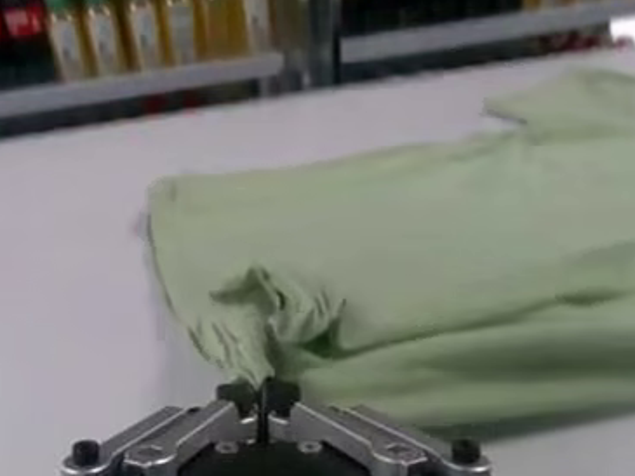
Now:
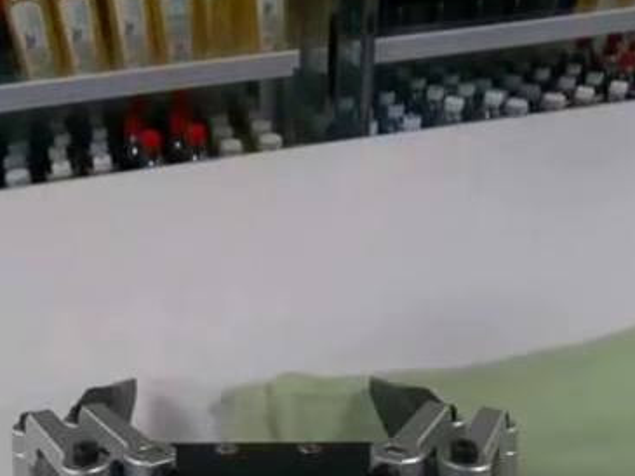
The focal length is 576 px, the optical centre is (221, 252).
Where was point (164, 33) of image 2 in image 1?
[172, 43]
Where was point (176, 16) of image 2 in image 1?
[181, 29]
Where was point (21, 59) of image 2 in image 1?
[59, 67]
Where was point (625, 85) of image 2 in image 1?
hidden
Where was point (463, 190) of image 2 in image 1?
[345, 121]
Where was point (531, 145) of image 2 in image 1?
[405, 95]
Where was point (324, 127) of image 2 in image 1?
hidden
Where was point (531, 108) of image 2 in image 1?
hidden
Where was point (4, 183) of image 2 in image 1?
hidden
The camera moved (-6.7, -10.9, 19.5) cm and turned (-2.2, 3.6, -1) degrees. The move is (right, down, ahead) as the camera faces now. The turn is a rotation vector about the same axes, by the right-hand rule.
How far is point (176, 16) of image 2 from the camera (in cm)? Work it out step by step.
Same point in image 1: (181, 29)
Lens distortion: small
Without the rotation = (181, 29) rotated by (2.2, -3.6, 1) degrees = (148, 1)
Disparity in x = 148 - 176 = -28 px
Pixels from centre = 148 - 221 = -73 px
Depth = (focal length · move right - pixels from centre · move ahead) / disparity = (576 · (-6.7) - (-73) · 19.5) / (-28) = (-3859.2 - (-1423.5)) / (-28) = -2435.7 / (-28) = 87.0 cm
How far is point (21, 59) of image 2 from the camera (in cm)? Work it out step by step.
Same point in image 1: (59, 67)
Lens distortion: small
Without the rotation = (59, 67) rotated by (2.2, -3.6, 1) degrees = (20, 35)
Disparity in y = 35 - 59 = -24 px
Pixels from centre = 35 - 252 = -217 px
Depth = (focal length · move down - pixels from centre · move ahead) / disparity = (576 · (-10.9) - (-217) · 19.5) / (-24) = (-6278.4 - (-4231.5)) / (-24) = -2046.9 / (-24) = 85.3 cm
